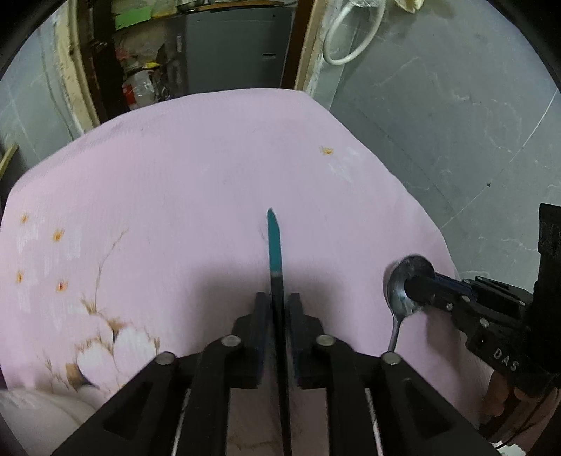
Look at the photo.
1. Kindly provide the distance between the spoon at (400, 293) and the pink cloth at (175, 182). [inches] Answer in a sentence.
The actual distance between the spoon at (400, 293) and the pink cloth at (175, 182) is close to 7.3 in.
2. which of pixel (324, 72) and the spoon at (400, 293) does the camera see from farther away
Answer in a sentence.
Of pixel (324, 72) and the spoon at (400, 293), the one farther from the camera is pixel (324, 72).
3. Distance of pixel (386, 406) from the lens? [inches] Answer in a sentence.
Measured from the camera, pixel (386, 406) is 1.8 in away.
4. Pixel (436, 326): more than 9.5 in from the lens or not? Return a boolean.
false
